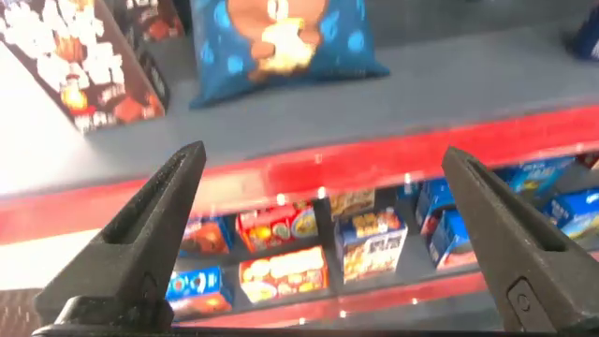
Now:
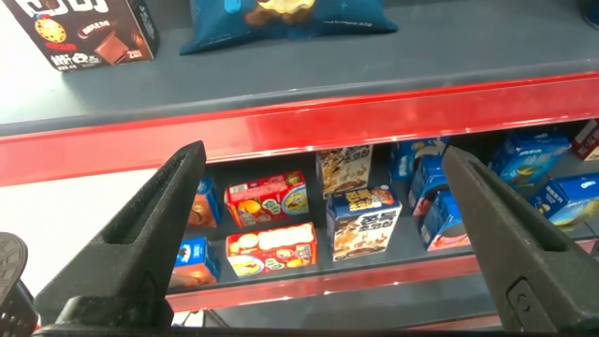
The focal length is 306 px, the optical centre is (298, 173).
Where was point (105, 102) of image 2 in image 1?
[123, 160]
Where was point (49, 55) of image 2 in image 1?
[73, 120]
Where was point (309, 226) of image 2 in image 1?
[319, 249]
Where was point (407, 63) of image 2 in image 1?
[401, 108]
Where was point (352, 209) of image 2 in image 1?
[359, 235]
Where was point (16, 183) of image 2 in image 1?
[46, 237]
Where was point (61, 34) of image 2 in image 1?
[83, 102]
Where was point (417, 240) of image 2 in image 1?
[426, 259]
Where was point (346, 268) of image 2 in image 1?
[359, 289]
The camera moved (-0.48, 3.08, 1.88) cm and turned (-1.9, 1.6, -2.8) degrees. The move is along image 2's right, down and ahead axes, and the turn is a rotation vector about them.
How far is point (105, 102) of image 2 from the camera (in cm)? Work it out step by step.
Match in image 1: (123, 160)
Lens distortion: small
Without the rotation = (123, 160) rotated by (1.9, -1.6, 2.8) degrees = (112, 141)
Disparity in y = 141 - 102 = 39 px
Pixels from centre = 141 - 173 = -32 px
Depth = (focal length × move down - pixels from centre × move ahead) / disparity = (306 × 3.08 - (-32) × 1.88) / 39 = (942.48 - (-60.16)) / 39 = 1002.64 / 39 = 25.7 cm
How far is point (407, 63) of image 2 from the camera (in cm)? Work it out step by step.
Match in image 1: (401, 108)
Lens distortion: small
Without the rotation = (401, 108) rotated by (1.9, -1.6, 2.8) degrees = (396, 103)
Disparity in y = 103 - 63 = 40 px
Pixels from centre = 103 - 173 = -70 px
Depth = (focal length × move down - pixels from centre × move ahead) / disparity = (306 × 3.08 - (-70) × 1.88) / 40 = (942.48 - (-131.6)) / 40 = 1074.08 / 40 = 26.9 cm
